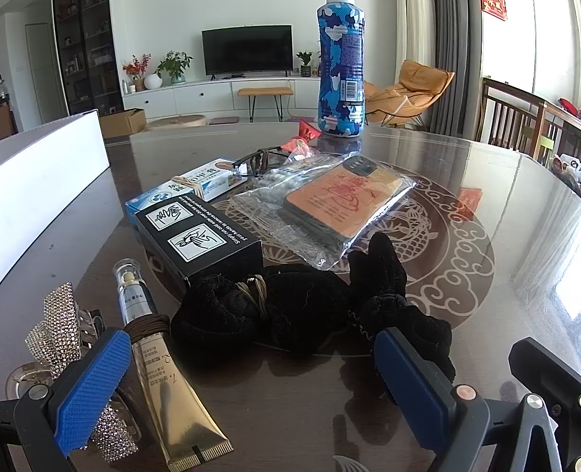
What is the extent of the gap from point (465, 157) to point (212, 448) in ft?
2.020

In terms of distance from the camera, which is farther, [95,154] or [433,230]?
[95,154]

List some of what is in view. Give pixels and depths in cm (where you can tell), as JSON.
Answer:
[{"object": "blue camouflage bottle", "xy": [340, 65], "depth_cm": 43.7}, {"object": "black velvet scrunchie", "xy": [305, 310], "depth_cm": 17.0}, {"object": "blue-white box", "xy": [182, 190]}, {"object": "black box", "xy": [201, 240], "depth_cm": 21.4}, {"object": "gold cosmetic tube", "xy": [173, 382], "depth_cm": 14.5}, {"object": "rhinestone hair clip", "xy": [62, 334], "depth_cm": 11.2}]

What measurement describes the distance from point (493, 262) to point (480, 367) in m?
0.133

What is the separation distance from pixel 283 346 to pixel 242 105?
3.019 meters

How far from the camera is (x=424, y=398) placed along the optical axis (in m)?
0.076

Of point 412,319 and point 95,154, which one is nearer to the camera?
point 412,319

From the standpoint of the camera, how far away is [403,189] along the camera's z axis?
333 millimetres

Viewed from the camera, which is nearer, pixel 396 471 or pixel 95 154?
pixel 396 471

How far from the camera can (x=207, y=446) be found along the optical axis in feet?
0.404

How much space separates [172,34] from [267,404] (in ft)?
11.559

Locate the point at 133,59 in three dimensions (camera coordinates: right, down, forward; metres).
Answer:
(-1.781, -2.147, 2.594)

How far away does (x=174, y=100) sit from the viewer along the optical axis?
9.179ft

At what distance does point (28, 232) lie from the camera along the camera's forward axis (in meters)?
0.252

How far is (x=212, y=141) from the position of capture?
1.681 feet

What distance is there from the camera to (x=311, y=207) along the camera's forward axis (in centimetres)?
28.1

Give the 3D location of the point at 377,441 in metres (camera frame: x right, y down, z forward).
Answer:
(0.055, 0.117, 0.131)

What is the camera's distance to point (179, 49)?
2556mm
